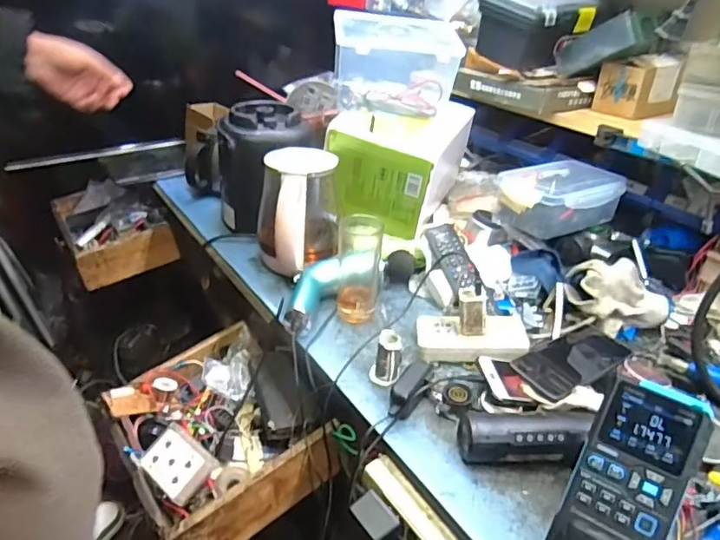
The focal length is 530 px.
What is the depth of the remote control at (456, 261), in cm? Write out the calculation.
Edge pixels: (441, 224), (479, 292)
Actual span across the line of sight ~ 12.2 cm
Apparent span = sqrt((479 - 441)**2 + (292 - 224)**2) = 78 px
Distance = focal length * actual span / apparent span = 530 * 12.2 / 78 = 82.9 cm
